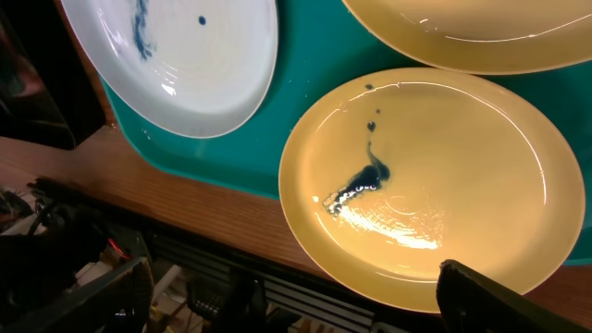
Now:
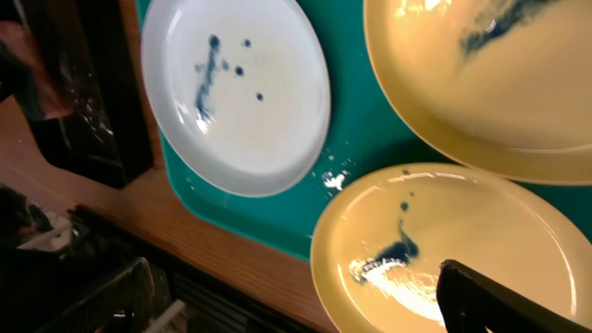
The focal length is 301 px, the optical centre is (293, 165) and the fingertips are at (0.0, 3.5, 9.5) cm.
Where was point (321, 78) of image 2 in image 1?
out of view
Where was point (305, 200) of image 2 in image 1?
[268, 135]
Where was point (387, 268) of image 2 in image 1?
[359, 196]
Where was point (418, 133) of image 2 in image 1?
[379, 36]
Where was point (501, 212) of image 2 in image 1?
[472, 118]
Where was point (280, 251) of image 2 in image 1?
[250, 194]
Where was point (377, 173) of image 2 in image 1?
[337, 91]
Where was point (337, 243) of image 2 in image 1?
[305, 177]
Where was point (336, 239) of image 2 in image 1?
[303, 172]
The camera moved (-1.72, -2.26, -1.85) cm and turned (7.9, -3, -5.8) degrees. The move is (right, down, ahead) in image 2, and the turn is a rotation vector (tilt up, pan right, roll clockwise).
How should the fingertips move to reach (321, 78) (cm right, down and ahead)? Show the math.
Same point in image 1: out of view, so can't triangulate
Estimated depth ≈ 21.5 cm
Right of the camera = (x - centre x) * depth / focal length = (321 - 293) * 21.5 / 301 = 2.0 cm
Down from the camera = (y - centre y) * depth / focal length = (78 - 165) * 21.5 / 301 = -6.2 cm
From the fingertips = (right, down, depth) - fingertips = (2.0, -6.2, 21.5) - (0.0, 3.5, 9.5) = (2.0, -9.7, 12.0) cm
Between the fingers? no
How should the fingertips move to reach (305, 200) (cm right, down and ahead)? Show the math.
Same point in image 1: (268, 135)
Lens distortion: small
Corrected for the turn = (268, 135) rotated by (-7.9, 3, 5.8) degrees = (285, 175)
Disparity in y = 175 - 200 = -25 px
Pixels from centre = 175 - 165 = 10 px
Depth = (focal length * move down - pixels from centre * move ahead) / disparity = (301 * (-2.26) - 10 * (-1.85)) / (-25) = (-680.26 - (-18.5)) / (-25) = -661.76 / (-25) = 26.5 cm
Right of the camera = (x - centre x) * depth / focal length = (305 - 293) * 26.5 / 301 = 1.1 cm
Down from the camera = (y - centre y) * depth / focal length = (200 - 165) * 26.5 / 301 = 3.1 cm
From the fingertips = (right, down, depth) - fingertips = (1.1, 3.1, 26.5) - (0.0, 3.5, 9.5) = (1.1, -0.4, 17.0) cm
Between the fingers? no
